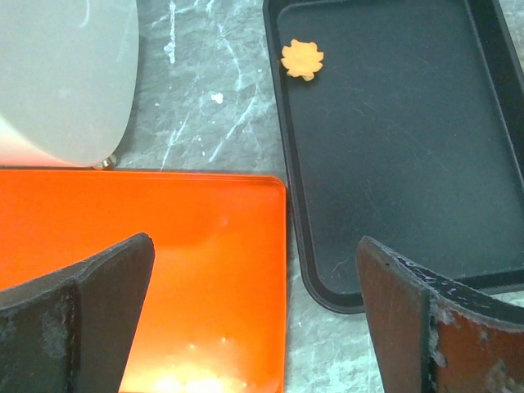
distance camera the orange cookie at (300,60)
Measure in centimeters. about 35.8 cm
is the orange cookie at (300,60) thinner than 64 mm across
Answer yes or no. yes
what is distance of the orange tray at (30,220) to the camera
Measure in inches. about 13.3 in
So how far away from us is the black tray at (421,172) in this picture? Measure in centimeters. about 34.3 cm
